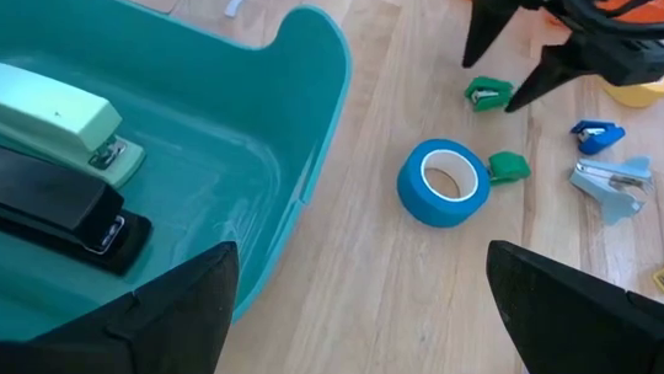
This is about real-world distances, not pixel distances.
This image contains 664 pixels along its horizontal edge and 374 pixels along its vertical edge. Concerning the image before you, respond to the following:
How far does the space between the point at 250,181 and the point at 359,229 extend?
8.2 cm

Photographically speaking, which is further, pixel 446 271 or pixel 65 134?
pixel 446 271

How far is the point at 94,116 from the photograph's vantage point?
0.214 metres

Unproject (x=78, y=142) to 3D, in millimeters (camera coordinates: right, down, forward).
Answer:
(-140, -25, 215)

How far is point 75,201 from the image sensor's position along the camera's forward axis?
0.190 metres

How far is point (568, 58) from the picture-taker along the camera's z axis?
0.885 ft

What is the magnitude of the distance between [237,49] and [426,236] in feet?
0.573

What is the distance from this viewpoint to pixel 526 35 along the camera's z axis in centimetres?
41.4

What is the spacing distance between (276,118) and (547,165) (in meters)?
0.231

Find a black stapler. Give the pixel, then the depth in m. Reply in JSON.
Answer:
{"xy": [32, 199], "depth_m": 0.187}

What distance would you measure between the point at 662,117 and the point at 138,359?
0.494 meters

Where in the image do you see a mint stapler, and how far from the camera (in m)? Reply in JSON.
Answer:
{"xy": [38, 110], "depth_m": 0.213}

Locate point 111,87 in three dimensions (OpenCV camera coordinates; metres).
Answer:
(-0.160, -0.071, 0.282)

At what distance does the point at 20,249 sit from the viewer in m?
0.222

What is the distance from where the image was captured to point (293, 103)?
24.0 centimetres

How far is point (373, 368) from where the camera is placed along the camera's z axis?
23.2cm

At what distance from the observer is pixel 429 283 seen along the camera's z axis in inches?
10.41

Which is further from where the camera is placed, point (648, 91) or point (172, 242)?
point (648, 91)
